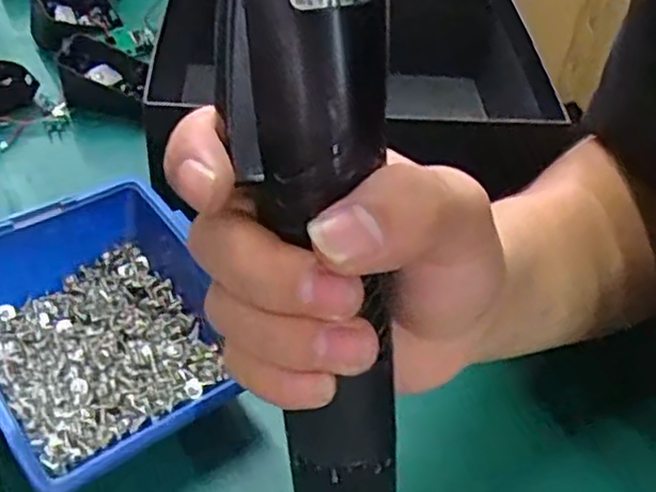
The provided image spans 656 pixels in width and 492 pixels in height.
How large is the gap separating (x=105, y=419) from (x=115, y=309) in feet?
0.20

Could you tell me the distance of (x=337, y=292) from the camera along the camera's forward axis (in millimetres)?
180

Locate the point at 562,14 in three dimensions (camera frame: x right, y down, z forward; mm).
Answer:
(356, -352, 1095)

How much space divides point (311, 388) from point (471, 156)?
233 millimetres

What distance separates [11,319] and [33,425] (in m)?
0.07

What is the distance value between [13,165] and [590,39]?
37.27 inches

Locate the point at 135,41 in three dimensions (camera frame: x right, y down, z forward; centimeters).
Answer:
(-15.3, -16.2, 55.2)

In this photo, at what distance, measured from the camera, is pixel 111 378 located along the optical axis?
0.32m

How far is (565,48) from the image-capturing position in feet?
3.69

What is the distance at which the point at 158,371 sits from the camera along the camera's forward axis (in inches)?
12.64

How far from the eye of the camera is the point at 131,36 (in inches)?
21.80

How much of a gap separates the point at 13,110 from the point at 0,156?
44 mm

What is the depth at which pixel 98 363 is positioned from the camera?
328 millimetres

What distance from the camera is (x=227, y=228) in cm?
17.8

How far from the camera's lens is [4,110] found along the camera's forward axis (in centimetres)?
48.1

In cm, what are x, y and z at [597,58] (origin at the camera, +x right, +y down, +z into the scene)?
(42.5, -29.7, 114.4)

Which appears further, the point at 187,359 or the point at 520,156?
the point at 520,156

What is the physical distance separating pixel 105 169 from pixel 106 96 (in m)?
0.05

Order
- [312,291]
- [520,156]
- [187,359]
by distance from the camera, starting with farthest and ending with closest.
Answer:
1. [520,156]
2. [187,359]
3. [312,291]

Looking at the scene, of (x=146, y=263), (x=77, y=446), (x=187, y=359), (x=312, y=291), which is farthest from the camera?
(x=146, y=263)

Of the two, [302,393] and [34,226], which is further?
[34,226]

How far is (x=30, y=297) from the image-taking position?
0.35 meters

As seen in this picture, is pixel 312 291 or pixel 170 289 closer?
pixel 312 291
